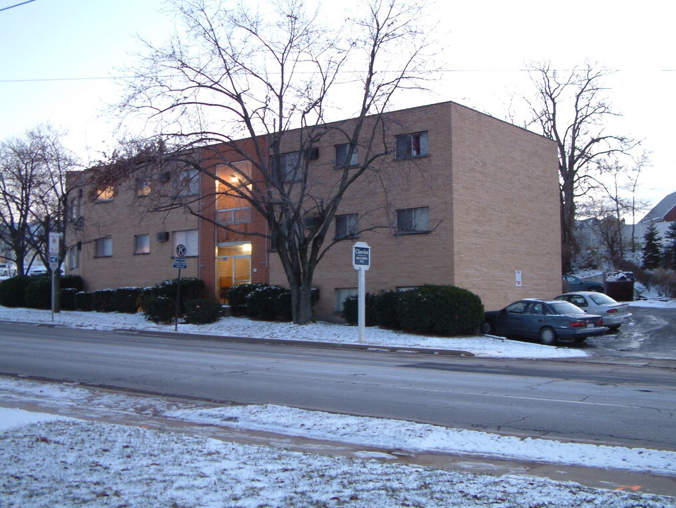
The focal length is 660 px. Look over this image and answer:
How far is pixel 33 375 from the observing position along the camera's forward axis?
42.3 feet

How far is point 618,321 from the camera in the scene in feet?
78.7

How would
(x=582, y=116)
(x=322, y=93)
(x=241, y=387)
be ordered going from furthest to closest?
(x=582, y=116) > (x=322, y=93) > (x=241, y=387)

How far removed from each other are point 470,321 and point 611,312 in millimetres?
5667

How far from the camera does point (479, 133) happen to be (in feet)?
85.5

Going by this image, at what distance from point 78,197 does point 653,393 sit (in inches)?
1054

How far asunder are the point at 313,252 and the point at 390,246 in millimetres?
3401

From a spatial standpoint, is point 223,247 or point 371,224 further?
point 223,247

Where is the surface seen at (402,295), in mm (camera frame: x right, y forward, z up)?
(2303, 23702, -1470)

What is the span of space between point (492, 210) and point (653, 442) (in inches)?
763

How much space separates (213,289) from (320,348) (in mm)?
12985

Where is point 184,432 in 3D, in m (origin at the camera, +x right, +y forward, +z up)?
(-1.84, 7.95, -2.14)

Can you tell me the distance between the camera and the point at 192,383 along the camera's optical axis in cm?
1221

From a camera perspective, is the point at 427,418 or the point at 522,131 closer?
the point at 427,418

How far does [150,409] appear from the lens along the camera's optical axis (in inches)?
378

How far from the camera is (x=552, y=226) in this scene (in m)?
30.4

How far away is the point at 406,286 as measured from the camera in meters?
25.7

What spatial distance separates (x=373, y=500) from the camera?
5050 mm

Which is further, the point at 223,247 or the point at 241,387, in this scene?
the point at 223,247

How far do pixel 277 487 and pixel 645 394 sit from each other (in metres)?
8.24

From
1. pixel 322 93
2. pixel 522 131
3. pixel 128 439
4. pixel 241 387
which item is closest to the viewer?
pixel 128 439

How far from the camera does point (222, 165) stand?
31.6 metres

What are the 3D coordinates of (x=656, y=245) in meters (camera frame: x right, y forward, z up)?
(28.48, 58.98, 0.77)
